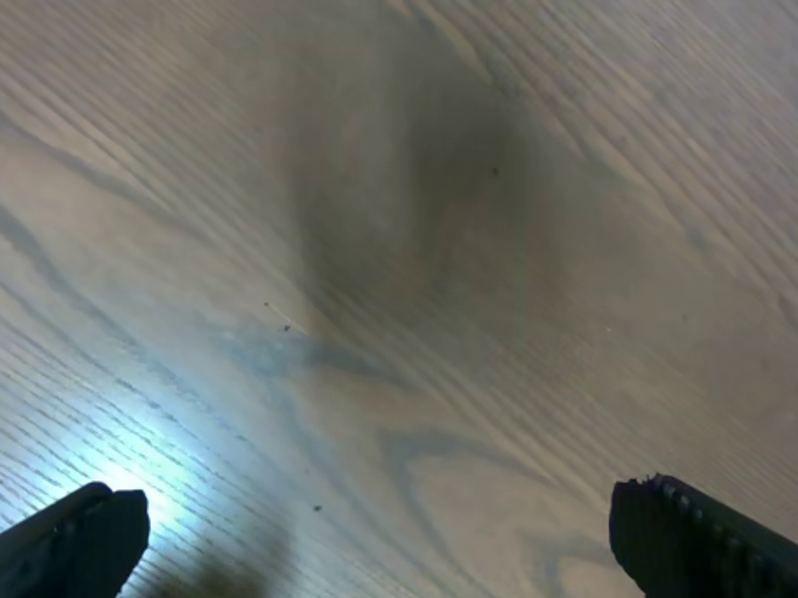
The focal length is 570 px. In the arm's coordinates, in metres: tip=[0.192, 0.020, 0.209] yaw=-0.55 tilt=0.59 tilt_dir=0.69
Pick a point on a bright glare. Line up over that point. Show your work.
Bright glare: pixel (165, 499)
Where the gripper would land: (290, 417)
Error right in the picture ≈ -0.064 m
Error up in the picture ≈ -0.041 m
Picture right, in the arm's axes = (cos(yaw), sin(yaw)) = (cos(-0.55), sin(-0.55)) = (0.853, -0.523)
Picture up, in the arm's axes = (-sin(yaw), cos(yaw)) = (0.523, 0.853)
Move = error right × picture right + error up × picture up = -0.064 × (0.853, -0.523) + (-0.041) × (0.523, 0.853) = (-0.076, -0.002) m
Goal = tip + move = (0.192, 0.020) + (-0.076, -0.002) = (0.116, 0.018) m
Length of the move = √((-0.076)² + (-0.002)²) = 0.076 m
Lined up to begin with (within 0.02 m)? 0.076 ≥ 0.02, so no
